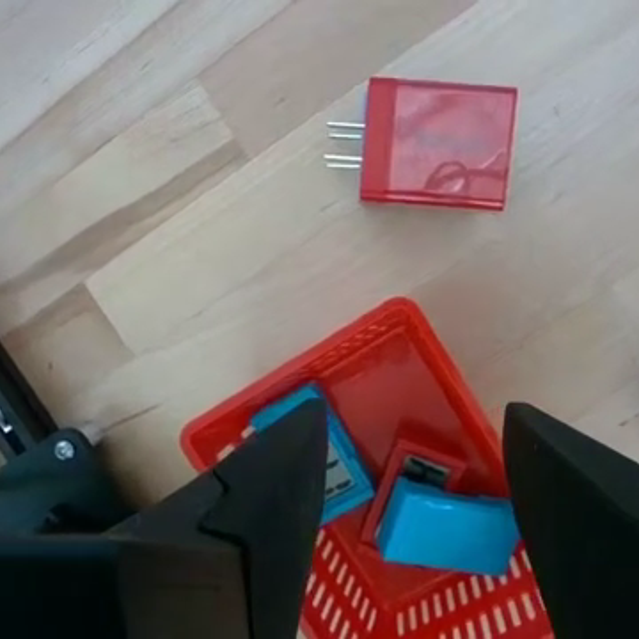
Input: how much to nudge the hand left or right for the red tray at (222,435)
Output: 2.8 in to the left
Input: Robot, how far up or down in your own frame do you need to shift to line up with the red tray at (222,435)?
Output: 3.1 in down
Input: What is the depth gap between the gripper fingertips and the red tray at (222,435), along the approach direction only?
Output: approximately 5.0 in
